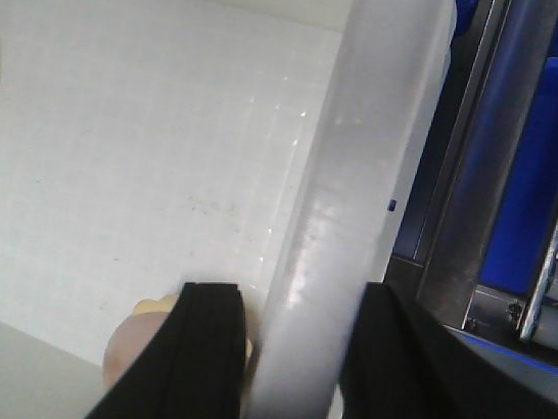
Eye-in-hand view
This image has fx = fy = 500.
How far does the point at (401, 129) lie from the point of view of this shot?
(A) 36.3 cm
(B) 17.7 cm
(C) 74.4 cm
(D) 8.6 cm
(D) 8.6 cm
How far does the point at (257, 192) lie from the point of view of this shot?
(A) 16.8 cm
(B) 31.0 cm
(B) 31.0 cm
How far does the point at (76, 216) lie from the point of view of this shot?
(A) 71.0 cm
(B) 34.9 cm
(B) 34.9 cm
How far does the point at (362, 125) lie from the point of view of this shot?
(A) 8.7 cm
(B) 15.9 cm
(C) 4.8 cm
(A) 8.7 cm
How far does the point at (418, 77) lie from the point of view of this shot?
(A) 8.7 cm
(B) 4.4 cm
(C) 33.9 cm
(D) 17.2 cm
(A) 8.7 cm
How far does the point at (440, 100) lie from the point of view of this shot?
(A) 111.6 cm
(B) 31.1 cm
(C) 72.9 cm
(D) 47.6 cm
(B) 31.1 cm
